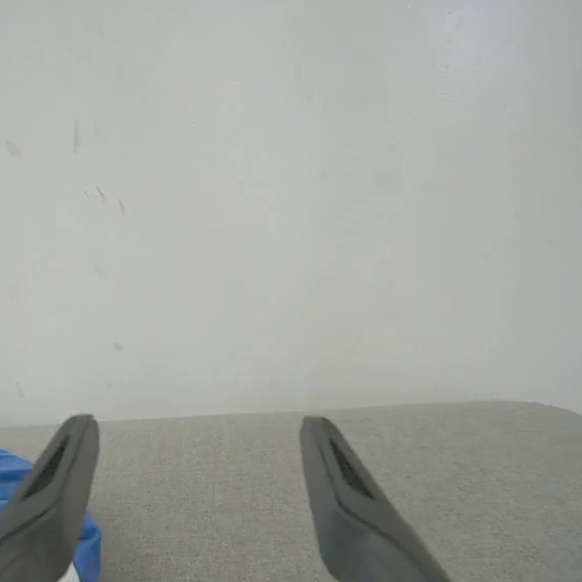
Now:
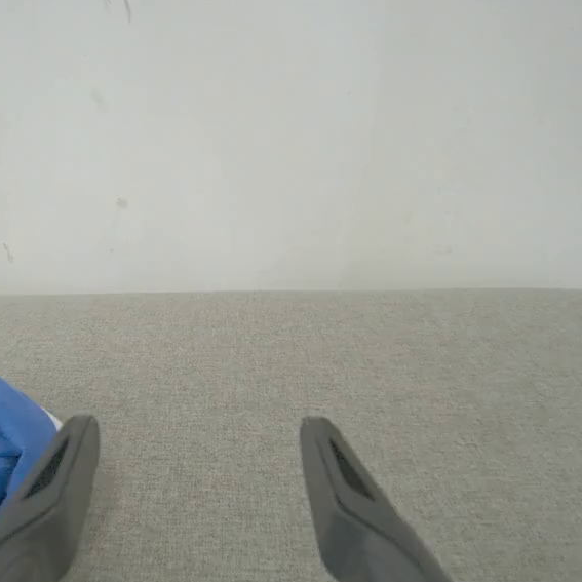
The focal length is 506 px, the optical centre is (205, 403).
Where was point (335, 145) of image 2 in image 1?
[288, 297]
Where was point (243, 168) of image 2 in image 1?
[216, 317]
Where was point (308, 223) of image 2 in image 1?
[273, 357]
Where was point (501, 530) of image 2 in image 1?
out of view
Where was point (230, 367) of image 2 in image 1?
[209, 479]
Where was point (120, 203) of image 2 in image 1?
[116, 347]
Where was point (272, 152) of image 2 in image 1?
[239, 304]
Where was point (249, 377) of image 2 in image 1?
[225, 486]
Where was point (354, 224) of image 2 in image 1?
[311, 356]
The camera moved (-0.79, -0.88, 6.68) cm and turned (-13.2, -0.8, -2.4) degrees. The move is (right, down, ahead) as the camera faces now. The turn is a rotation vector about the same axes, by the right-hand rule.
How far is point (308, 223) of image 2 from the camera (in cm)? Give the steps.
Same point in image 1: (273, 357)
Lens distortion: small
Without the rotation = (273, 357) rotated by (13.2, 0.8, 2.4) degrees = (288, 238)
Parallax in x = 288 - 308 = -20 px
Pixels from centre = 288 - 205 = 83 px
Depth = (focal length × move right - pixels from centre × move ahead) / parallax = (506 × (-0.79) - 83 × 6.68) / (-20) = (-399.74 - 554.44) / (-20) = -954.18 / (-20) = 47.7 cm
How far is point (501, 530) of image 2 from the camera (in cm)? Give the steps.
Same point in image 1: out of view, so can't triangulate
Depth by eye ≈ 20.7 cm
